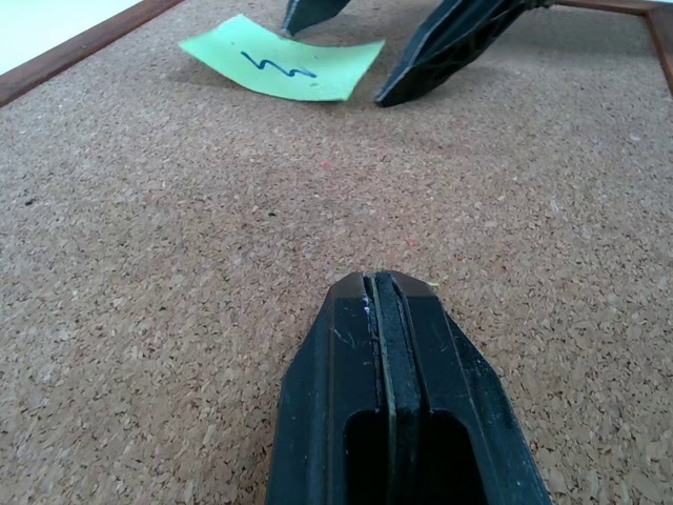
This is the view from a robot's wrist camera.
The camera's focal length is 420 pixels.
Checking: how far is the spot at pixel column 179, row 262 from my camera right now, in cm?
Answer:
About 11.7cm.
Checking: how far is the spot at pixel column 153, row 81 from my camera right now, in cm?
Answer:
About 18.5cm.
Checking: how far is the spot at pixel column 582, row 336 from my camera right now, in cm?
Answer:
About 10.2cm.
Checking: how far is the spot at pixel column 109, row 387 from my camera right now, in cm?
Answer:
About 9.3cm.
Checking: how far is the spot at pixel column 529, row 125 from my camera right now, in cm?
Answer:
About 16.4cm.
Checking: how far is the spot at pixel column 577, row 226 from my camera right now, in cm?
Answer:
About 12.7cm.
